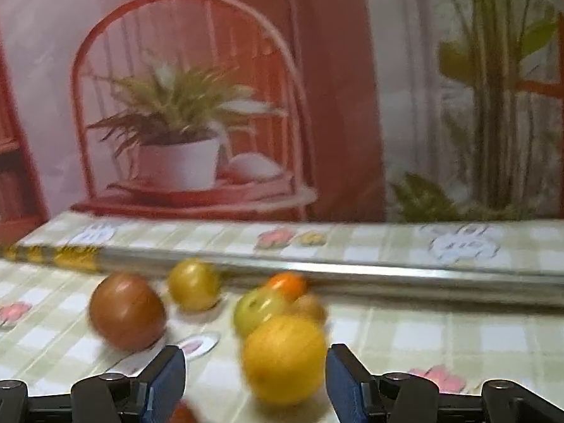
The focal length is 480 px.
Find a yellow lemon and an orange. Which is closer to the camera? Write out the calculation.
Yellow lemon: at (285, 351), depth ~ 27.5 cm
Orange: at (293, 286), depth ~ 37.3 cm
Comparison: 27.5 < 37.3
Closer to the camera: yellow lemon
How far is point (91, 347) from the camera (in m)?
0.382
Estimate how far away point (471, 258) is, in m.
0.418
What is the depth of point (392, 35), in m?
0.597
